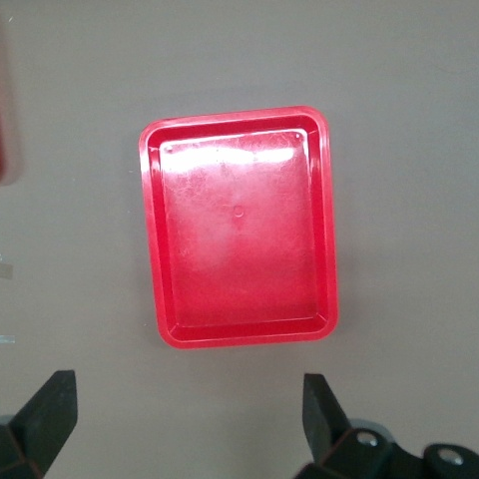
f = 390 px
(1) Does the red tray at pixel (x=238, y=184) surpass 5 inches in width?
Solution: Yes.
